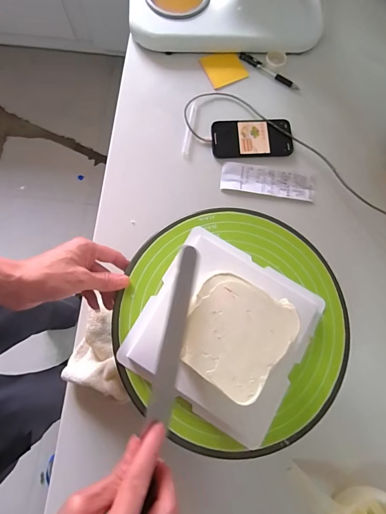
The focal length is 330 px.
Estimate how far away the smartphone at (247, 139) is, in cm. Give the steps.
Edges: (211, 141), (292, 140)
Physical size parallel to the image plane ≈ 15.1 cm
Size in pixels = √((292 - 211)² + (141 - 140)²) = 81 px
Distance = focal length · physical size / size in pixels = 330 · 15.1 / 81 = 61.5 cm
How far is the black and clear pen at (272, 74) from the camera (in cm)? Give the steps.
Edges: (239, 53), (298, 89)
Physical size parallel to the image plane ≈ 13.9 cm
Size in pixels = √((298 - 239)² + (89 - 53)²) = 69 px
Distance = focal length · physical size / size in pixels = 330 · 13.9 / 69 = 66.5 cm
